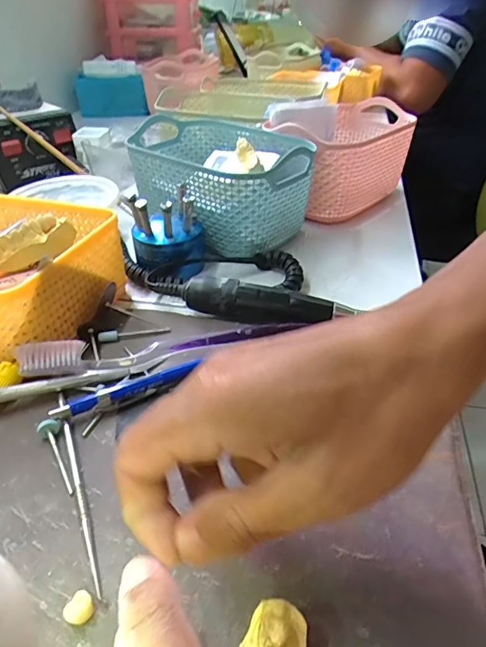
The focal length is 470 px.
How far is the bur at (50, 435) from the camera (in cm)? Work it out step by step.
Opposite edges: (54, 419), (69, 495)
Real size ≈ 4.0 cm
Size in pixels = √((69 − 54)² + (495 − 419)²) = 77 px
Distance = focal length × real size / size in pixels = 470 × 4.0 / 77 = 24.4 cm
